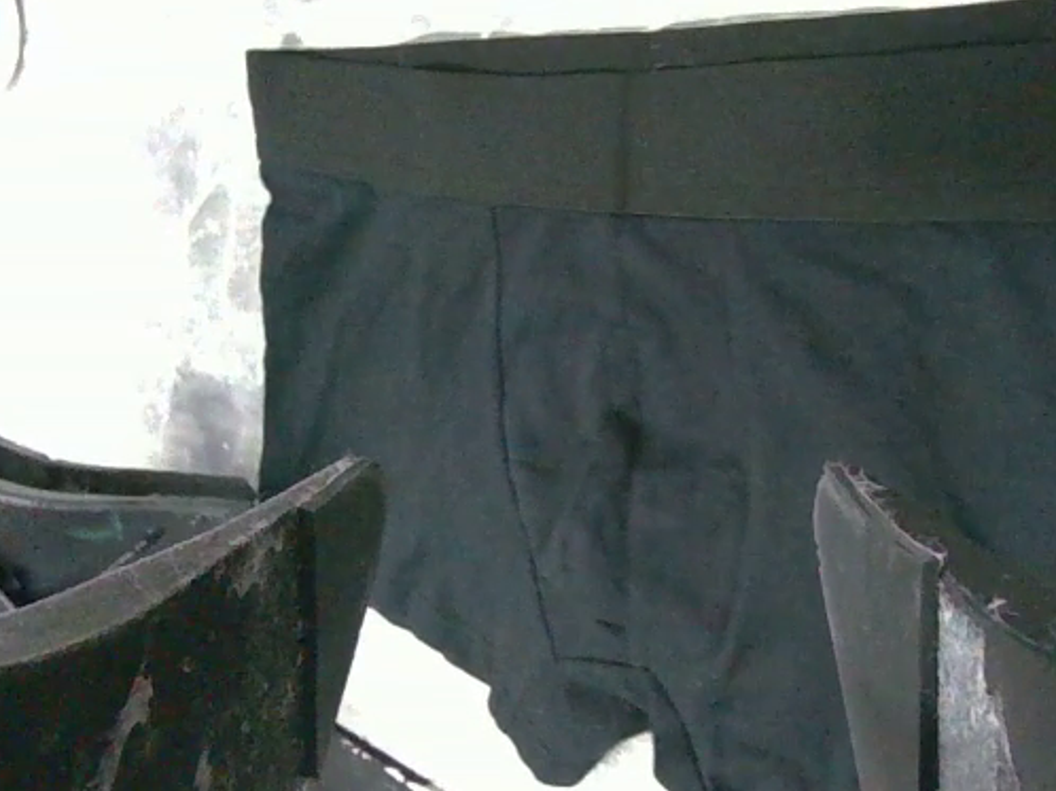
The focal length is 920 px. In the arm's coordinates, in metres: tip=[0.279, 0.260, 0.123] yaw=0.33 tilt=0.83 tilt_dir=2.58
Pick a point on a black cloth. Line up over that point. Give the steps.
Black cloth: pixel (946, 249)
Spot straight below the gripper: (857, 350)
Offset right in the picture: about 0.021 m
Offset up in the picture: about 0.027 m
Picture right, in the arm's axes = (cos(yaw), sin(yaw)) = (cos(0.33), sin(0.33)) = (0.946, 0.324)
Picture up, in the arm's axes = (-sin(yaw), cos(yaw)) = (-0.324, 0.946)
Move = offset right * picture right + offset up * picture up = 0.021 * (0.946, 0.324) + 0.027 * (-0.324, 0.946) = (0.011, 0.032) m
Goal = tip + move = (0.279, 0.260) + (0.011, 0.032) = (0.290, 0.292) m
Length of the move = sqrt(0.011^2 + 0.032^2) = 0.034 m
Already lined up (within 0.02 m)? 0.034 >= 0.02, so no
